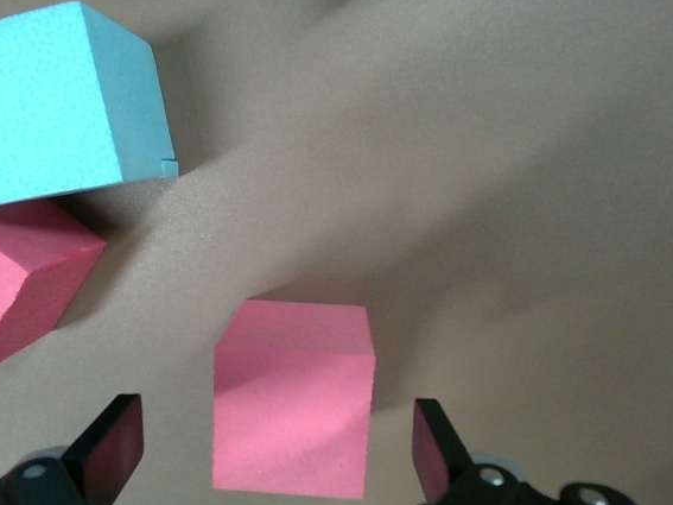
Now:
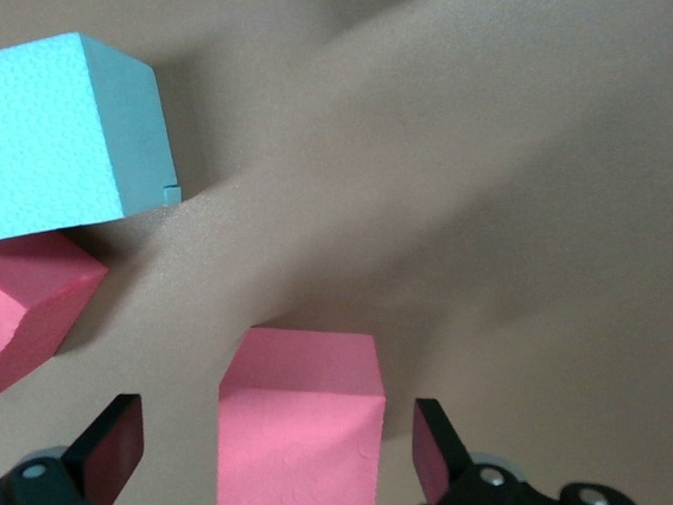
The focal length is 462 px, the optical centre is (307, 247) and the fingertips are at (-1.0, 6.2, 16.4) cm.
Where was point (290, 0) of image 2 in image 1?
out of view
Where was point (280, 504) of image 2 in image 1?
[274, 463]
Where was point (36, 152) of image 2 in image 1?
[38, 118]
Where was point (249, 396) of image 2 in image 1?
[244, 358]
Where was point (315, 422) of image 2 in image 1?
[308, 382]
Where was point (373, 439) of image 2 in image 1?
[364, 397]
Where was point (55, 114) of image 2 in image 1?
[56, 80]
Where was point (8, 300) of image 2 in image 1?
[11, 263]
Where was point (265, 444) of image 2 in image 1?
[259, 404]
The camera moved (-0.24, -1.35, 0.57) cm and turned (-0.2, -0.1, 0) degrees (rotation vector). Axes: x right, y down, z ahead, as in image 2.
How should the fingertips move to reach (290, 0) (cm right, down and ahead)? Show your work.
Match in image 1: out of view, so can't triangulate
Depth by eye ≈ 19.2 cm
Right of the camera = (x - centre x) × depth / focal length = (290 - 307) × 19.2 / 462 = -0.7 cm
Down from the camera = (y - centre y) × depth / focal length = (0 - 247) × 19.2 / 462 = -10.3 cm
Offset = (right, down, depth) - fingertips = (-0.7, -10.3, 19.2) - (-1.0, 6.2, 16.4) = (0.3, -16.5, 2.8) cm
Would closing now pinch that exact spot? no
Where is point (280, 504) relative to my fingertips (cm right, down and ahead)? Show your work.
Match in image 1: (274, 463)
Lens distortion: small
Corrected for the turn = (274, 463) rotated by (0.2, 0.1, 0) degrees = (275, 461)
Disparity in y = 461 - 504 = -43 px
Pixels from centre = 461 - 247 = 214 px
Depth = (focal length × move down - pixels from centre × move ahead) / disparity = (462 × (-1.35) - 214 × 0.57) / (-43) = (-623.7 - 121.98) / (-43) = -745.68 / (-43) = 17.3 cm
Right of the camera = (x - centre x) × depth / focal length = (280 - 307) × 17.3 / 462 = -1.0 cm
Down from the camera = (y - centre y) × depth / focal length = (504 - 247) × 17.3 / 462 = 9.6 cm
Offset = (right, down, depth) - fingertips = (-1.0, 9.6, 17.3) - (-1.0, 6.2, 16.4) = (0.0, 3.4, 0.9) cm
Would closing now pinch that exact spot? no
